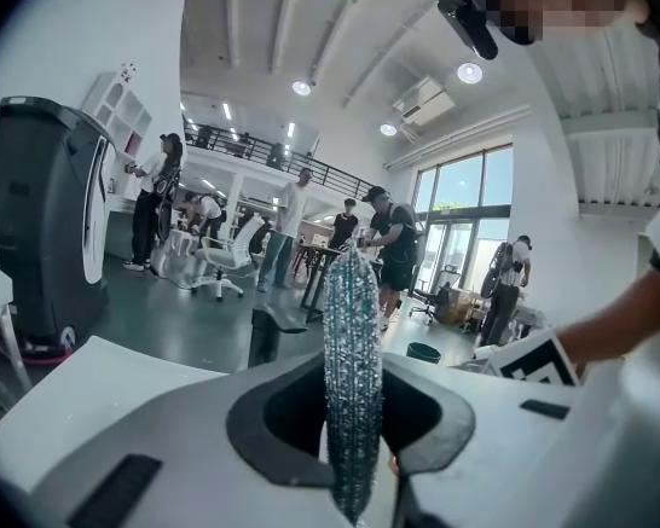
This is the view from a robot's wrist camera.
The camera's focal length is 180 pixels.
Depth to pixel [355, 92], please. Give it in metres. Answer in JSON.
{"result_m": 3.68}

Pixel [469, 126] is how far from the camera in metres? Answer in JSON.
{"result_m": 2.64}

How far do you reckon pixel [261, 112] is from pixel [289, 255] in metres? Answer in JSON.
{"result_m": 4.69}

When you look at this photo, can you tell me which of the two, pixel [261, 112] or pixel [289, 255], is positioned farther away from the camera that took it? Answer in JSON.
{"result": "pixel [261, 112]"}

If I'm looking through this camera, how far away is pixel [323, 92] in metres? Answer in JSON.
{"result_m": 4.04}

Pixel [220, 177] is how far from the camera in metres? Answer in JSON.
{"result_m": 4.29}

